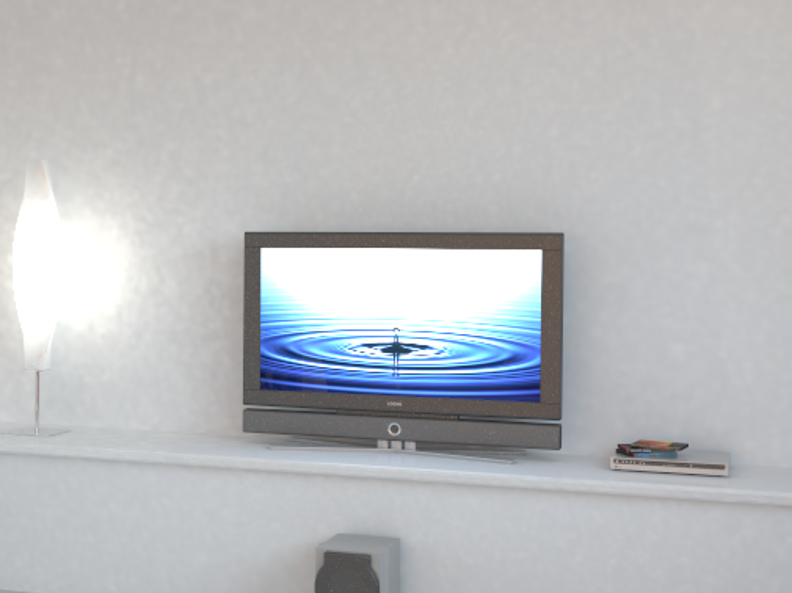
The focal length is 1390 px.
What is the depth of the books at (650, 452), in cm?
545.7
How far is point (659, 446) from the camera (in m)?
5.429
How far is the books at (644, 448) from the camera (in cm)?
546.0
